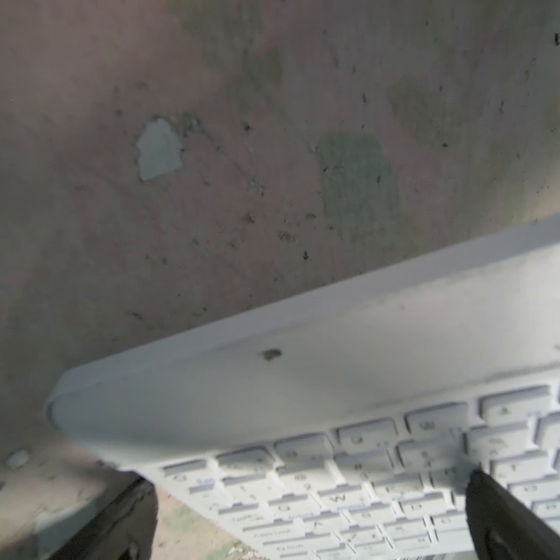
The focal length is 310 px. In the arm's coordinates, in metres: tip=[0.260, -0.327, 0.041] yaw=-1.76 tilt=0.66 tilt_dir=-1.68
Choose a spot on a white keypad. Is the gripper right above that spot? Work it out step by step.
White keypad: at (513, 407)
Where the gripper would land: (312, 475)
Gap right in the picture ≈ 0.028 m
Gap up in the picture ≈ 0.036 m
Picture right, in the arm's axes = (cos(yaw), sin(yaw)) = (cos(-1.76), sin(-1.76)) = (-0.188, -0.982)
Picture up, in the arm's axes = (-sin(yaw), cos(yaw)) = (0.982, -0.188)
Move = gap right · picture right + gap up · picture up = 0.028 · (-0.188, -0.982) + 0.036 · (0.982, -0.188) = (0.030, -0.034) m
Target = tip + move = (0.260, -0.327) + (0.030, -0.034) = (0.290, -0.361) m
Length of the move = √(0.030² + (-0.034)²) = 0.045 m
Lined up (within 0.02 m)? 0.045 ≥ 0.02, so no
